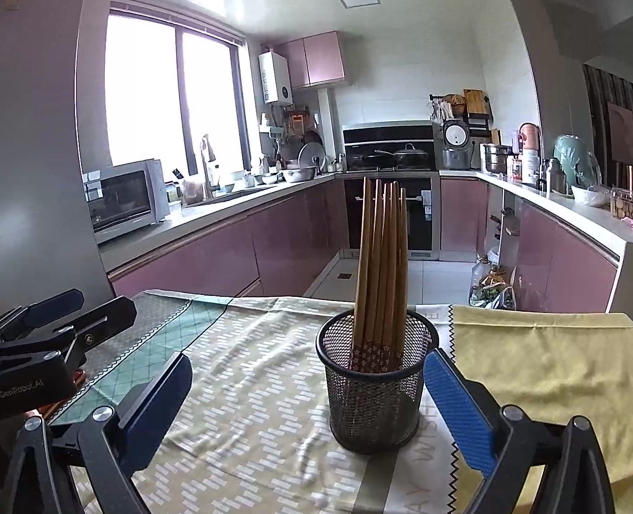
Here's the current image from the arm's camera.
I'd like the distance from the camera to the surface at column 476, row 238.
=> Around 2.21 metres.
Distance of the surface at column 302, row 254 from the lens?
=> Around 1.90 metres.
Tell me the distance between the camera and the surface at column 206, row 199.
=> It's about 1.63 metres away.
The surface at column 433, row 210 — depth?
=> It's about 2.25 metres away.
Camera distance of the surface at column 224, row 70?
=> About 2.04 metres.
which is nearer, the surface at column 341, row 78 or the surface at column 143, row 369
=> That would be the surface at column 143, row 369.
